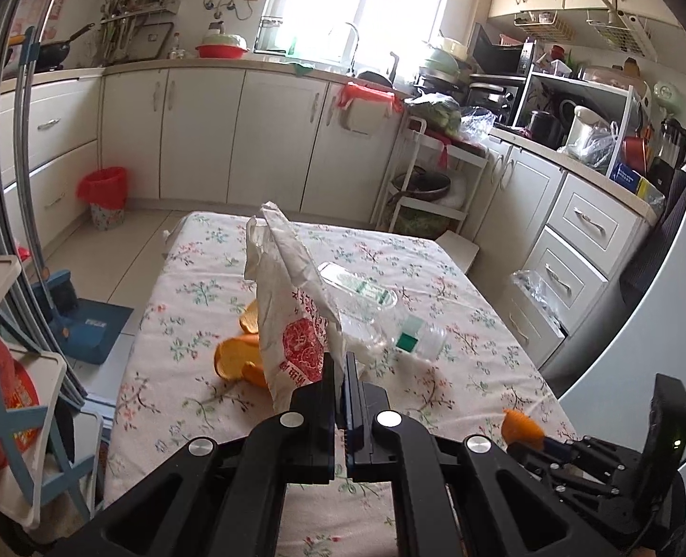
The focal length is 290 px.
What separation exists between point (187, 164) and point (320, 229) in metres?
1.043

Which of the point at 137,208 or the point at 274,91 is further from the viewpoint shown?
the point at 137,208

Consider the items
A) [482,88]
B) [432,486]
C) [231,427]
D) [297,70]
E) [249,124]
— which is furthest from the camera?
[482,88]

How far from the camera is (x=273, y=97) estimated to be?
1.067 m

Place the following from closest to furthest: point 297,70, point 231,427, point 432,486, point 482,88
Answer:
point 432,486 → point 231,427 → point 297,70 → point 482,88

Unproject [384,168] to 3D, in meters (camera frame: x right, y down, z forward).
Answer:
(0.203, -0.530, 1.333)

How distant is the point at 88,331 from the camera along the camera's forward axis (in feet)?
1.858

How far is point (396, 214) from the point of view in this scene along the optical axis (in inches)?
48.44

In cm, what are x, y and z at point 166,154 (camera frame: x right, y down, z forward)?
(-82.2, -59.3, 110.1)

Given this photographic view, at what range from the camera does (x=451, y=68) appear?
1216 millimetres

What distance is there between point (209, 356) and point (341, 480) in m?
0.162

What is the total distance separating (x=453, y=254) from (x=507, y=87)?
105.5cm

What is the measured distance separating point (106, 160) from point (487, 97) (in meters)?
2.092

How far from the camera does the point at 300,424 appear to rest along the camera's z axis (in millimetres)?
70

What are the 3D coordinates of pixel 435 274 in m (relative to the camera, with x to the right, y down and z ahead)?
(0.162, -0.009, 0.494)

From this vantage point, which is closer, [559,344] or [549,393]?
[549,393]

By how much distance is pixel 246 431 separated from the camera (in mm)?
198

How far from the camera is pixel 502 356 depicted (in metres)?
0.352

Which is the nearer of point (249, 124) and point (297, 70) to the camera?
point (297, 70)

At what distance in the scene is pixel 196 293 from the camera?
1.010ft

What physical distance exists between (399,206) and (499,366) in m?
0.980

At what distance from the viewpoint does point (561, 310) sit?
2.436ft

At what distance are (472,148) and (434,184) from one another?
0.245 metres
